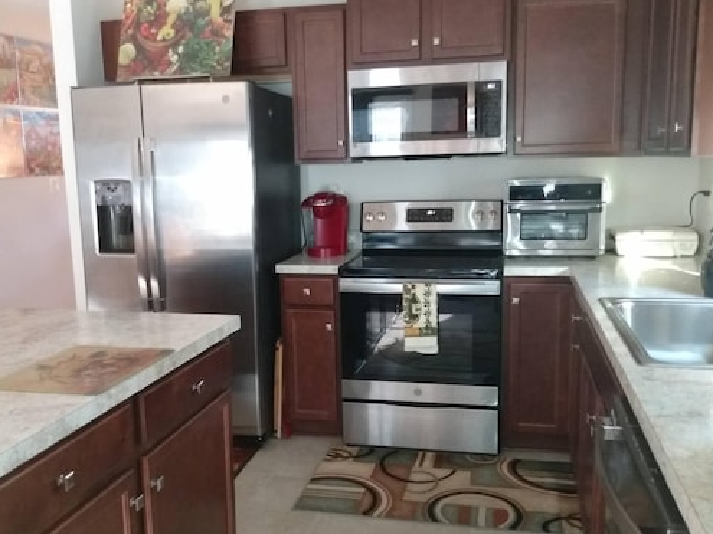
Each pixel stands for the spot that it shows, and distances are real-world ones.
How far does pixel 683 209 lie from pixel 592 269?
89cm

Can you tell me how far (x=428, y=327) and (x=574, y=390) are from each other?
684mm

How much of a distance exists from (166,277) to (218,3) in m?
1.38

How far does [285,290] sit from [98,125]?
3.92ft

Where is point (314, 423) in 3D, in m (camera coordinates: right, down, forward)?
(-0.21, 0.80, 3.60)

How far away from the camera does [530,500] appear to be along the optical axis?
9.55ft

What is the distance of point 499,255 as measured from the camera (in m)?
3.60

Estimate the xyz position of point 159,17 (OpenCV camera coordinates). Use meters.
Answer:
(-1.00, -1.26, 3.65)

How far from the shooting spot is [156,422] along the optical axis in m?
1.77

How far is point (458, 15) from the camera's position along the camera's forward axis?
3321mm

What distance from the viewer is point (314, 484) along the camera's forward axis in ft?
10.1

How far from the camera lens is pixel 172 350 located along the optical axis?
185cm

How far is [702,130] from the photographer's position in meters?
2.45

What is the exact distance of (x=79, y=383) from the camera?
157 centimetres

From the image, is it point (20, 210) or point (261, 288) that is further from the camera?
point (20, 210)

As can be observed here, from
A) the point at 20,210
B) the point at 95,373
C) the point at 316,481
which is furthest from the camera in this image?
the point at 20,210

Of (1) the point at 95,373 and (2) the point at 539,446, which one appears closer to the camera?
(1) the point at 95,373

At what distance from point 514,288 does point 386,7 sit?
4.68 feet

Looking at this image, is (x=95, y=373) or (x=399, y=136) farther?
(x=399, y=136)

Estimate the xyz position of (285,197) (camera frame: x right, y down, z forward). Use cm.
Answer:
(-37, -36, 378)

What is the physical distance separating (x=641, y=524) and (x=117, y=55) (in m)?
3.42

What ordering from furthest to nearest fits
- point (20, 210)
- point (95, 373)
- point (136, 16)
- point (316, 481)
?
point (20, 210) > point (136, 16) > point (316, 481) > point (95, 373)

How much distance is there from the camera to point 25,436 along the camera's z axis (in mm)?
1267
